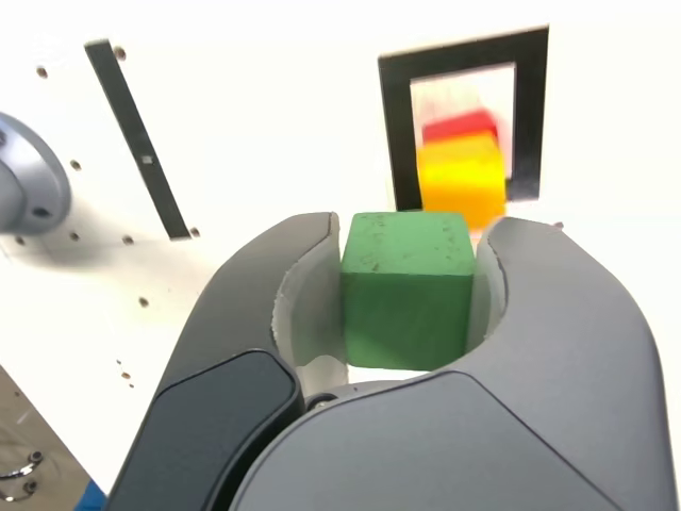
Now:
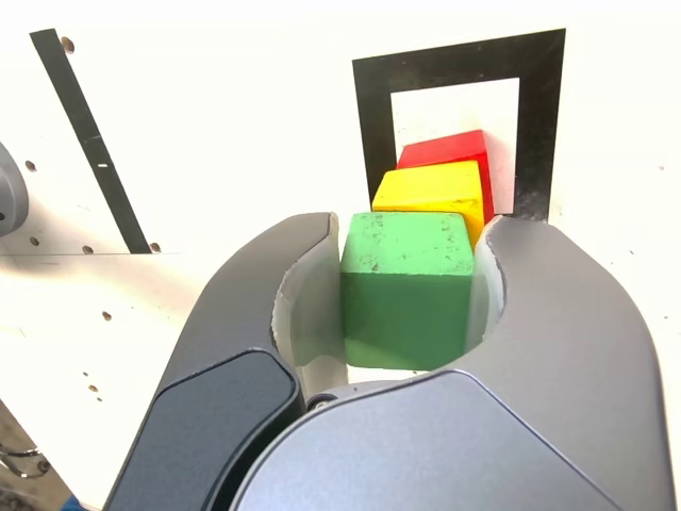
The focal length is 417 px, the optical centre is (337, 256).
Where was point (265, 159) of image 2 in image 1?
[300, 145]
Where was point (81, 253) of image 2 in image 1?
[121, 244]
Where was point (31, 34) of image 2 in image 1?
[85, 46]
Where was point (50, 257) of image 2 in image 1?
[89, 250]
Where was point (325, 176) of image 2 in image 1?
[353, 156]
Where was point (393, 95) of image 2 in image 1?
[412, 80]
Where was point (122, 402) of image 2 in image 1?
[155, 387]
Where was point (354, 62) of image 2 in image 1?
[379, 58]
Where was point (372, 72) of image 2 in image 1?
[395, 65]
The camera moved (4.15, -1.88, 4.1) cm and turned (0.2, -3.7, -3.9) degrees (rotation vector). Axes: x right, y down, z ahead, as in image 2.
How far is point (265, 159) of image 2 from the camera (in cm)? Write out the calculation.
Same point in image 1: (300, 145)
Lens distortion: small
Without the rotation = (300, 145) rotated by (-0.2, 3.7, 3.9) degrees = (335, 146)
Shift in x = 335 - 265 = 70 px
Pixels from centre = 335 - 337 = -2 px
Depth = (focal length * move right - pixels from centre * move ahead) / shift = (417 * 4.15 - (-2) * 4.1) / 70 = (1730.55 - (-8.2)) / 70 = 1738.75 / 70 = 24.8 cm
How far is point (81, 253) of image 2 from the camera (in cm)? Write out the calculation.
Same point in image 1: (121, 244)
Lens distortion: small
Without the rotation = (121, 244) rotated by (-0.2, 3.7, 3.9) degrees = (155, 232)
Shift in x = 155 - 81 = 74 px
Pixels from centre = 155 - 337 = -182 px
Depth = (focal length * move right - pixels from centre * move ahead) / shift = (417 * 4.15 - (-182) * 4.1) / 74 = (1730.55 - (-746.2)) / 74 = 2476.75 / 74 = 33.5 cm
